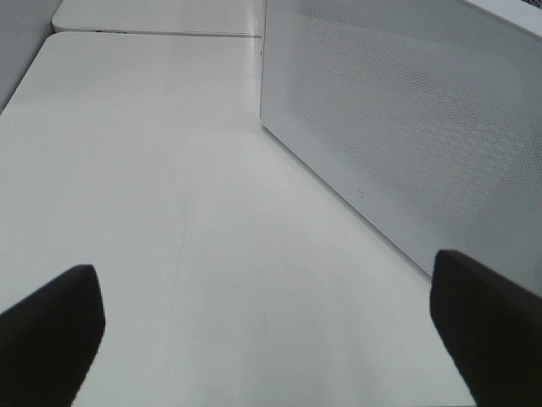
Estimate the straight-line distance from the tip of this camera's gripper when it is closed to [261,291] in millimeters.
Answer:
279

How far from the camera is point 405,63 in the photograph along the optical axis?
1.049 ft

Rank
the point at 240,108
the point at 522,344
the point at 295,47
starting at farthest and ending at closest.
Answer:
the point at 240,108 → the point at 295,47 → the point at 522,344

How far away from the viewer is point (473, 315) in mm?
101

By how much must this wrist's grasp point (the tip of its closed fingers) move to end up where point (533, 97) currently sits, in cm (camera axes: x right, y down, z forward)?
(16.0, -8.5, 13.4)

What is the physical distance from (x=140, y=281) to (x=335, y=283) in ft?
0.605

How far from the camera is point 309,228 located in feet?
1.450

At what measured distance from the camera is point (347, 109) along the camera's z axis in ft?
1.293

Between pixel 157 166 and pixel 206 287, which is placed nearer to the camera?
pixel 206 287

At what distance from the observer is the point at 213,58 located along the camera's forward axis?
0.650m

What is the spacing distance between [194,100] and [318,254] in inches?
11.39

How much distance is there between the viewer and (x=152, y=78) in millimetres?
610

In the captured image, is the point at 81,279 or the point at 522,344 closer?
the point at 522,344

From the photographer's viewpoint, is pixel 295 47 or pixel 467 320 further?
pixel 295 47

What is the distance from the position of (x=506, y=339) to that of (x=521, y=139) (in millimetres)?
224

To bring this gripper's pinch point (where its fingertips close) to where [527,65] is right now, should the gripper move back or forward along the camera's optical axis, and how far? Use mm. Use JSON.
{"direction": "forward", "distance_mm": 129}

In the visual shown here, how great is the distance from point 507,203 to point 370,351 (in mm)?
165

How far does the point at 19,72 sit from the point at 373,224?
1.730 ft

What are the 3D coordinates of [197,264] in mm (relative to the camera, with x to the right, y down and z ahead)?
(-70, 77, 408)

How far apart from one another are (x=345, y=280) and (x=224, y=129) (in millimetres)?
251

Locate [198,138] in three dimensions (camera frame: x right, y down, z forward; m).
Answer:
(-0.090, -0.059, 0.528)

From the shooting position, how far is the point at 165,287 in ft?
1.281

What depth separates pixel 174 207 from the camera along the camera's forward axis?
0.453 metres

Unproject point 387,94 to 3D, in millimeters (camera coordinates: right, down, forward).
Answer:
(98, -75, 347)

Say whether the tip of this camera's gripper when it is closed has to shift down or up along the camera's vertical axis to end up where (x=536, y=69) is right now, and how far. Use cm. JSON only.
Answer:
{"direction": "up", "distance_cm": 9.9}

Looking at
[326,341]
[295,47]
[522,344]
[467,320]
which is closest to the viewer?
[522,344]

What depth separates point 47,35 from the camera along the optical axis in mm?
683
